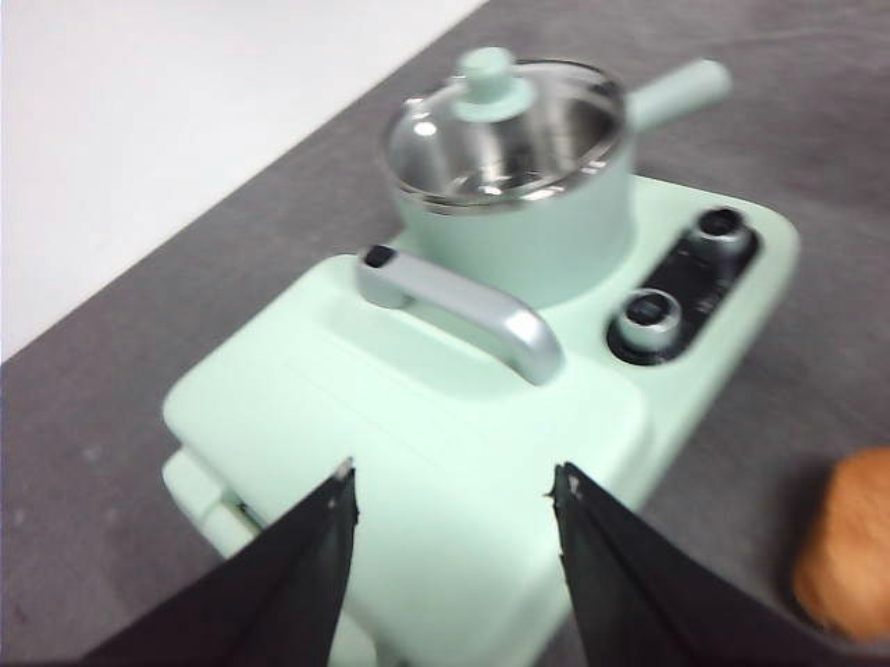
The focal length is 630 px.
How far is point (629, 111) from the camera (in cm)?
37.1
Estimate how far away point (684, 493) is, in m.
0.36
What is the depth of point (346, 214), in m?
0.63
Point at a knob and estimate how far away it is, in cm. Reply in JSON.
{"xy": [650, 313], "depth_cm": 35.3}
